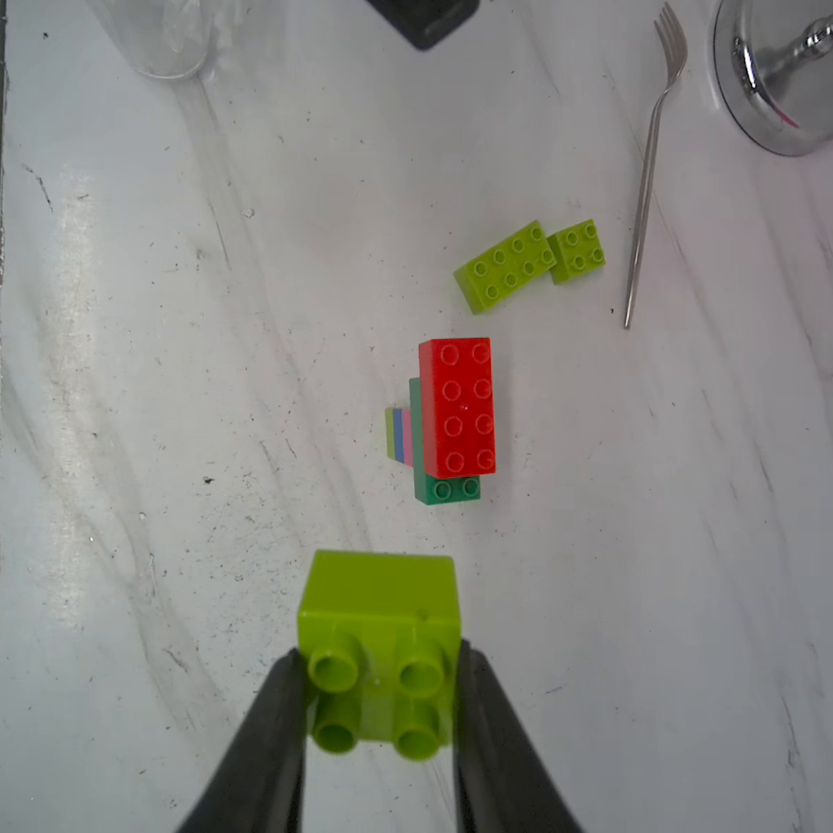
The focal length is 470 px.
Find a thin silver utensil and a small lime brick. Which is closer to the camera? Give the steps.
Thin silver utensil: at (668, 25), depth ≈ 36.3 cm
Small lime brick: at (379, 613), depth ≈ 9.0 cm
Comparison: 9.0 < 36.3
Answer: small lime brick
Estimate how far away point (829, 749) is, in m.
0.418
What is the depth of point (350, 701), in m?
0.092
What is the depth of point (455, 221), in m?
0.327
